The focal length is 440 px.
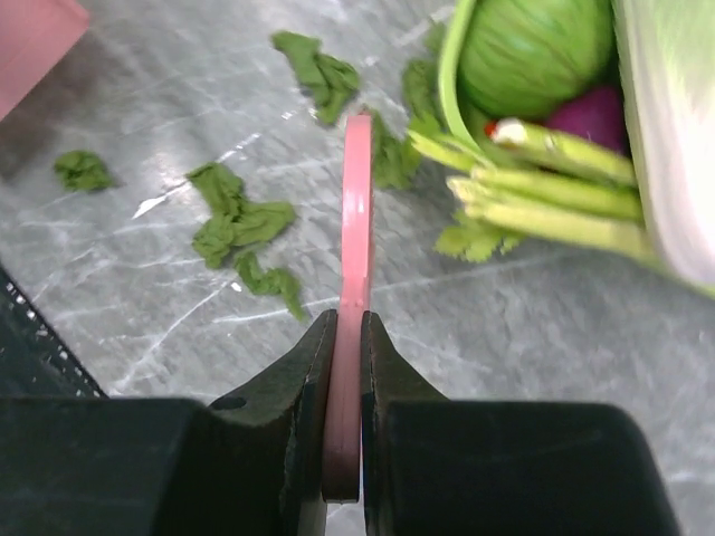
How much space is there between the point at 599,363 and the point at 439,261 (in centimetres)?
16.5

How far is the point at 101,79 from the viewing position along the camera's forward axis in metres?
0.308

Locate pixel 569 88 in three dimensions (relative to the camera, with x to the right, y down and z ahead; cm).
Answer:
(11.7, -10.2, 25.1)

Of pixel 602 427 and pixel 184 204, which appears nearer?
pixel 602 427

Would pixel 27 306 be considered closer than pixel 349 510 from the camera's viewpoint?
No

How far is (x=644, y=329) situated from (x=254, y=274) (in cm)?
32.4

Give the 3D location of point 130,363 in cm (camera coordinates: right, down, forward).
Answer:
(-18.3, 7.6, 33.9)

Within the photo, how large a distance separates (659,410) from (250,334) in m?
0.354

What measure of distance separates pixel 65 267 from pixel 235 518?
35.5cm

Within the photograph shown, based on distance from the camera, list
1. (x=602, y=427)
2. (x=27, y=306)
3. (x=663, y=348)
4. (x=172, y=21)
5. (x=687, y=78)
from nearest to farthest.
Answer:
(x=602, y=427)
(x=687, y=78)
(x=172, y=21)
(x=27, y=306)
(x=663, y=348)

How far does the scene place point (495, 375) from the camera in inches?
14.25

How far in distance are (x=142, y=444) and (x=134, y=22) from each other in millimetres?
360

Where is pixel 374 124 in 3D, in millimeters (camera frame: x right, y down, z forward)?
(7, -104, 324)

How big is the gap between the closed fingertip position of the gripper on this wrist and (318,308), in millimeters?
197

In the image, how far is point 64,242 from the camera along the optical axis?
323mm

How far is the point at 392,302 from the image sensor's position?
34.7 centimetres

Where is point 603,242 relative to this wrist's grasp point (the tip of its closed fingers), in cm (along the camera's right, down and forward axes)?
(13.8, -3.1, 9.5)

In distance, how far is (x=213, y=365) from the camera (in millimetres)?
344

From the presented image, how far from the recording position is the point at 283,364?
94 mm

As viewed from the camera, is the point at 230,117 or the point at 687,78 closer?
the point at 687,78

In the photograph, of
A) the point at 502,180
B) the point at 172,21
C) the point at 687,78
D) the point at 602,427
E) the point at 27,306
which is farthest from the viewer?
the point at 27,306

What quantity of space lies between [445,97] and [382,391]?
21.1 centimetres

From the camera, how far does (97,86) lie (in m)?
0.309

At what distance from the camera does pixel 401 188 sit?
33.2 cm

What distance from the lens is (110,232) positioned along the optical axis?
1.063ft

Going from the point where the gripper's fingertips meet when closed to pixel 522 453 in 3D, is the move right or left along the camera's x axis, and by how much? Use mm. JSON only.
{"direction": "right", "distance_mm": 16}

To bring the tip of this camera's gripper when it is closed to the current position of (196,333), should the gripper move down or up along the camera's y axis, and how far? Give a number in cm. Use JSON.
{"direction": "down", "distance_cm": 3.4}
